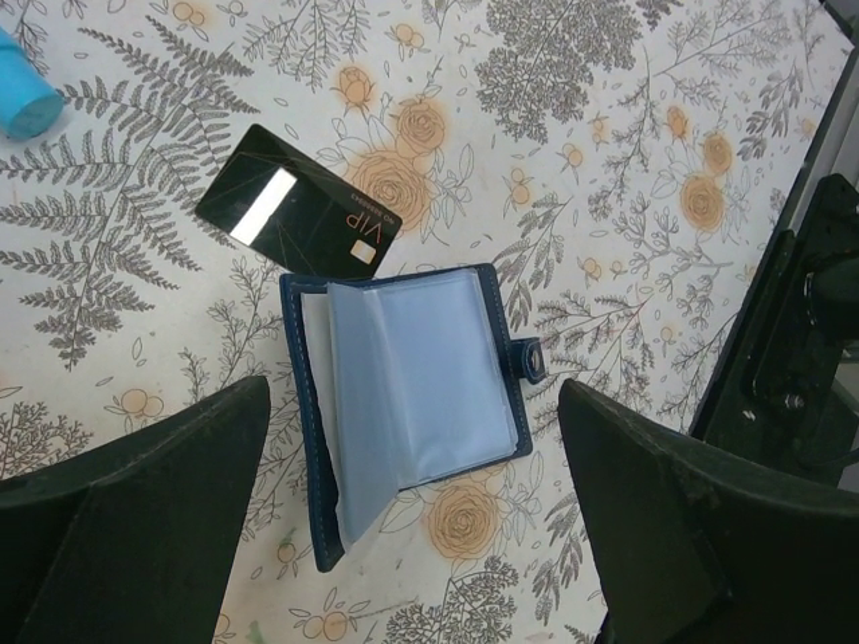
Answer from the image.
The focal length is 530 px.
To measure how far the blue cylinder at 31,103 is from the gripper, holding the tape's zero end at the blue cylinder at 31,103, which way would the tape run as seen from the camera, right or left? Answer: Right.
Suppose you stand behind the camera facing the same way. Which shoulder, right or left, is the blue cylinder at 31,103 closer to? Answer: Left.
